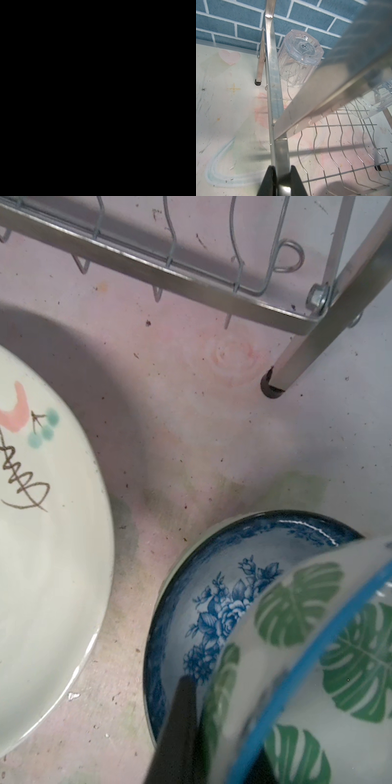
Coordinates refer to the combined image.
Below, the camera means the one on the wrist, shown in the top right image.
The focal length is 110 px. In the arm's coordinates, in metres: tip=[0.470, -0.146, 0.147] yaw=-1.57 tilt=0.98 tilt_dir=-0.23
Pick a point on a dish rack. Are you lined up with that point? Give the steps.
Dish rack: at (272, 85)
Going straight down, the gripper lands at: (279, 171)
Offset right in the picture ≈ -0.015 m
Offset up in the picture ≈ 0.063 m
Picture right, in the arm's axes = (cos(yaw), sin(yaw)) = (cos(-1.57), sin(-1.57)) = (0.001, -1.000)
Picture up, in the arm's axes = (-sin(yaw), cos(yaw)) = (1.000, 0.001)
Move = offset right * picture right + offset up * picture up = -0.015 * (0.001, -1.000) + 0.063 * (1.000, 0.001) = (0.063, 0.015) m
Target = tip + move = (0.470, -0.146) + (0.063, 0.015) = (0.533, -0.131) m
Distance to move = sqrt(0.063^2 + 0.015^2) = 0.065 m
Lined up (within 0.02 m)? 0.065 >= 0.02, so no
